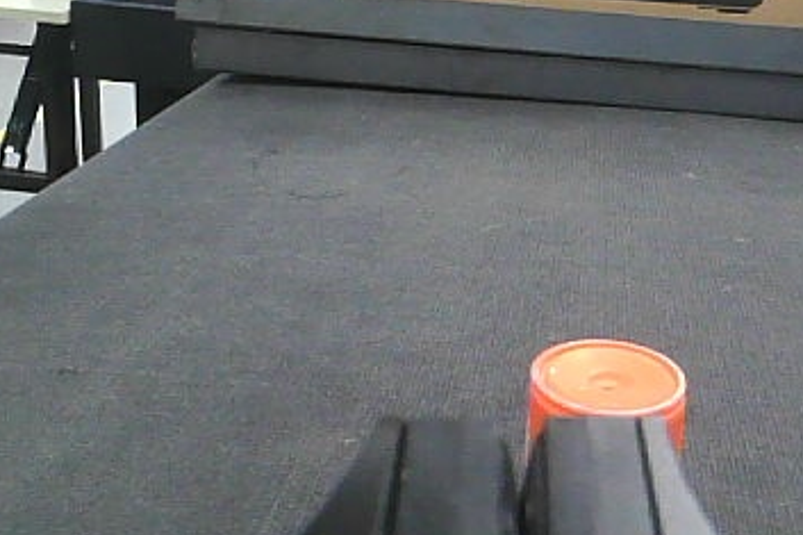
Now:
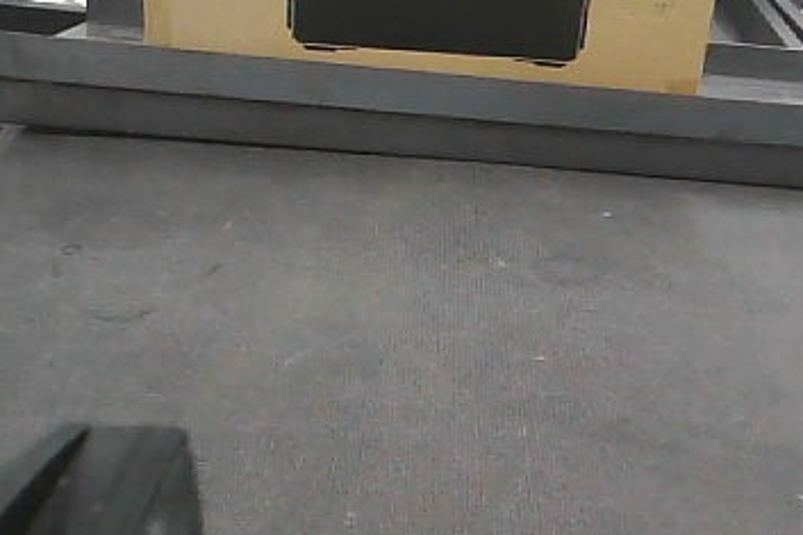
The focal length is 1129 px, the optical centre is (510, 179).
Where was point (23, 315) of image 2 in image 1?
[226, 191]
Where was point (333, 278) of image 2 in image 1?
[521, 179]
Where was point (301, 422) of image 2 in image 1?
[498, 270]
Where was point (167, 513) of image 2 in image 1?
on the gripper
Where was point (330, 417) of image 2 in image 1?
[527, 269]
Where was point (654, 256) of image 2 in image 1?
out of view
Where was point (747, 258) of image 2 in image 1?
out of view
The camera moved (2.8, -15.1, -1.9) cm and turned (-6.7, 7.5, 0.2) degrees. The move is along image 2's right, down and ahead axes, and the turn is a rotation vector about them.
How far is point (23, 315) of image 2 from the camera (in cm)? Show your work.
Same point in image 1: (226, 191)
Lens distortion: small
Without the rotation = (226, 191) rotated by (6.7, -7.5, -0.2) degrees = (60, 57)
Shift in y = 57 - 315 = -258 px
Pixels from centre = 57 - 179 = -122 px
Depth = (focal length · move down - pixels from centre · move ahead) / shift = (1129 · (-15.1) - (-122) · (-1.9)) / (-258) = (-17047.9 - 231.8) / (-258) = -17279.7 / (-258) = 67.0 cm
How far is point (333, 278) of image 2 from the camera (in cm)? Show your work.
Same point in image 1: (521, 179)
Lens distortion: small
Without the rotation = (521, 179) rotated by (6.7, -7.5, -0.2) degrees = (372, 46)
Shift in y = 46 - 278 = -232 px
Pixels from centre = 46 - 179 = -133 px
Depth = (focal length · move down - pixels from centre · move ahead) / shift = (1129 · (-15.1) - (-133) · (-1.9)) / (-232) = (-17047.9 - 252.7) / (-232) = -17300.6 / (-232) = 74.6 cm
